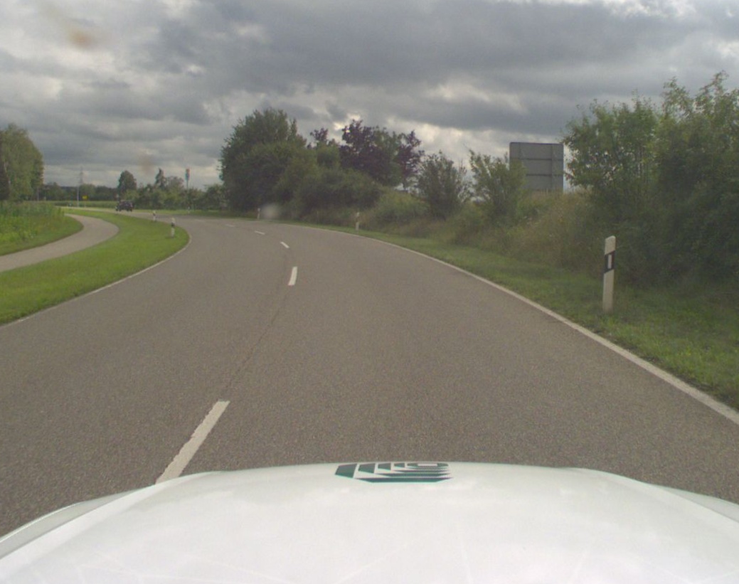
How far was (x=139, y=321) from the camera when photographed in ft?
32.4

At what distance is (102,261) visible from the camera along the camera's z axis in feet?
70.1

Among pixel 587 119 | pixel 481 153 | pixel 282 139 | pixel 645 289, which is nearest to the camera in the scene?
pixel 645 289

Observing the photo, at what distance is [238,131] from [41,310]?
222ft

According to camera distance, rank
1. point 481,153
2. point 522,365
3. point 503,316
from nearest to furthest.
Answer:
point 522,365, point 503,316, point 481,153

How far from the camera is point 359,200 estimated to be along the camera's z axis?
4803 centimetres

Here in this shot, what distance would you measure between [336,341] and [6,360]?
11.4 ft

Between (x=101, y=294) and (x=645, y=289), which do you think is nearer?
(x=645, y=289)

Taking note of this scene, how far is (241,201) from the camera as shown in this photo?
79.5 meters

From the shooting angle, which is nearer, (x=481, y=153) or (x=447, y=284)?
(x=447, y=284)

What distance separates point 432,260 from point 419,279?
4334mm

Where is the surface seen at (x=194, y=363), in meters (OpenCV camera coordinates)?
(-1.76, 0.68, 7.11)

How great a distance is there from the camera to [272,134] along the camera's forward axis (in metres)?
76.0

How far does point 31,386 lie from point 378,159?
64.1m

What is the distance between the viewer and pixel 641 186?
12884mm

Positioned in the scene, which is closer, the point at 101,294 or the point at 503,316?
the point at 503,316

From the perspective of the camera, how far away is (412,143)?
5330 centimetres

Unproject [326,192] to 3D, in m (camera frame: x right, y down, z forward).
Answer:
(-3.23, -7.49, 51.30)

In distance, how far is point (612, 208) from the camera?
16377 mm

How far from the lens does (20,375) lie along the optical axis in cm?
686

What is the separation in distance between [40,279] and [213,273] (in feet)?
13.1

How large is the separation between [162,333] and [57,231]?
34882 millimetres

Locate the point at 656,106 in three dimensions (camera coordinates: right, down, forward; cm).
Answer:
(678, -433, 1571)
